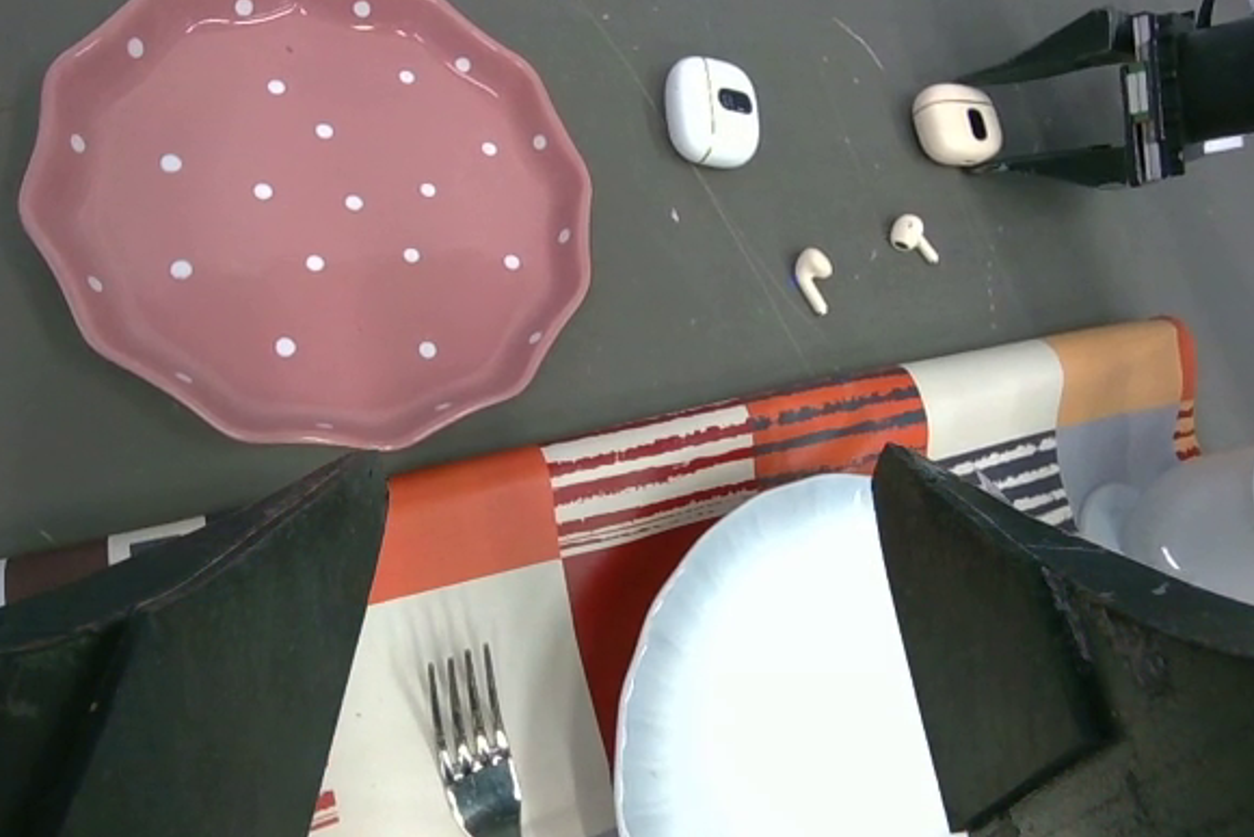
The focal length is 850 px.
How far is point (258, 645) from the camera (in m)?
0.101
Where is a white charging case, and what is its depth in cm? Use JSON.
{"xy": [712, 102], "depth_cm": 38.9}
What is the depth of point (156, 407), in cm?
28.3
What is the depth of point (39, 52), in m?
0.302
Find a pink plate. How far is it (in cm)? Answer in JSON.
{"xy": [303, 200], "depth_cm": 31.5}
